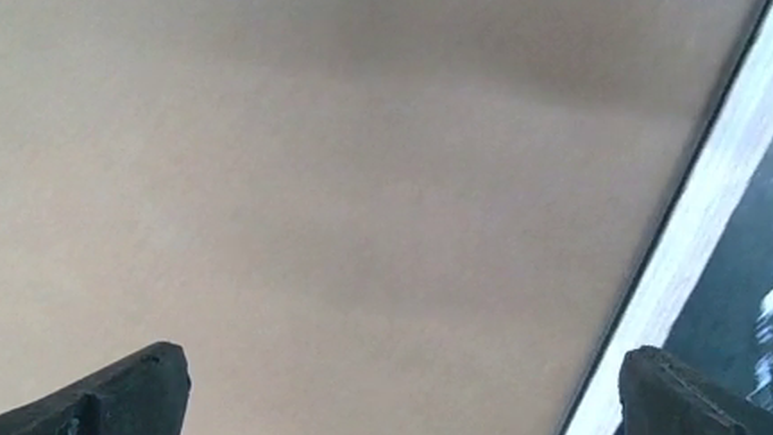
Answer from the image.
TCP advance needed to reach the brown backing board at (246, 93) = 11 centimetres
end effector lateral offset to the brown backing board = left: 5 centimetres
